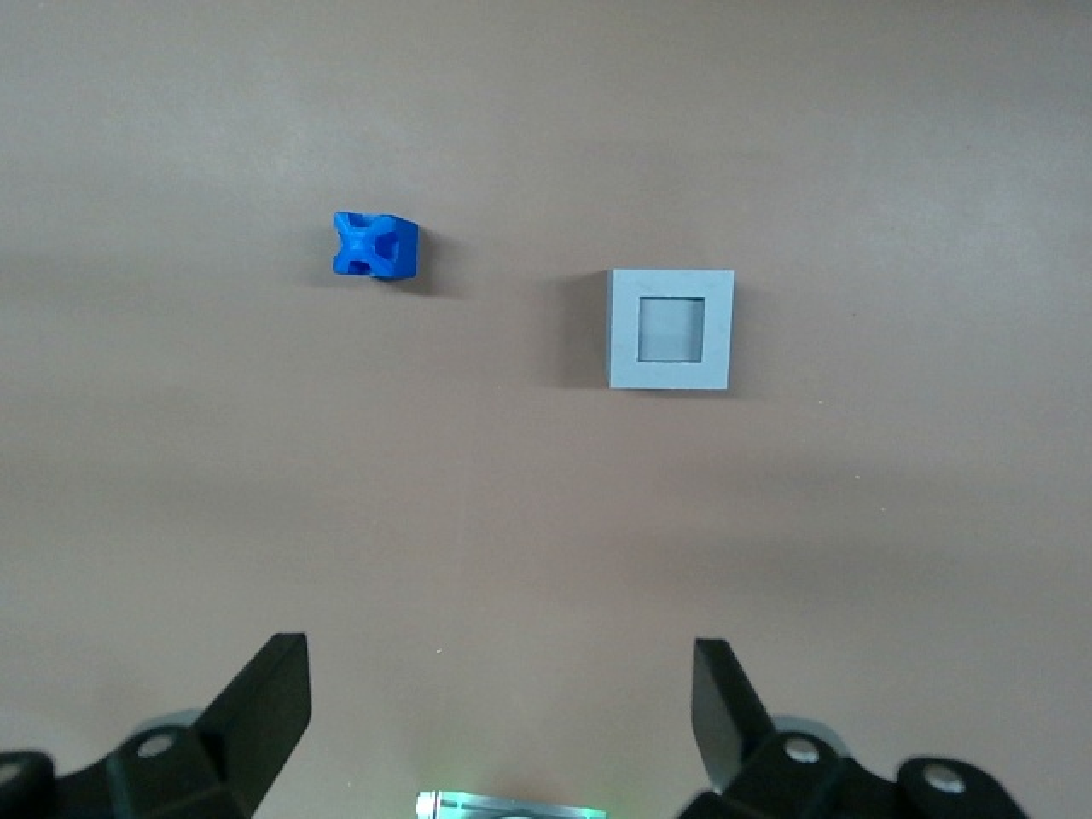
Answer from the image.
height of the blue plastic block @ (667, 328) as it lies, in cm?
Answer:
It's 8.2 centimetres tall.
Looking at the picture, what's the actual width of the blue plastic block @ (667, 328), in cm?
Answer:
Looks like 9.4 centimetres.
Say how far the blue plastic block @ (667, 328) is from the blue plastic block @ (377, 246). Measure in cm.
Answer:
23.0 centimetres
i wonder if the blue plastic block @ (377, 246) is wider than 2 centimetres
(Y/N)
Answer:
Y.
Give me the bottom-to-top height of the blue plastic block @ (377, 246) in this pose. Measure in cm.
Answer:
It's 8.2 centimetres tall.
